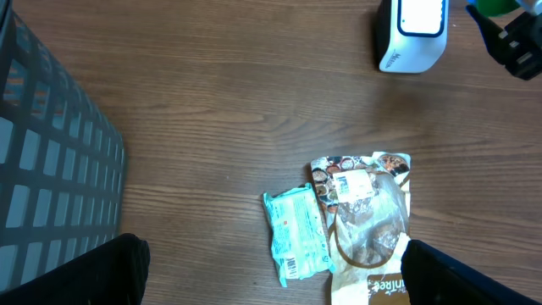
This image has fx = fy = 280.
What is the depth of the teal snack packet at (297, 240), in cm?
36.0
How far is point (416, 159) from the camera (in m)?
0.43
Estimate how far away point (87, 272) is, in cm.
6.9
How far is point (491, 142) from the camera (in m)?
0.45
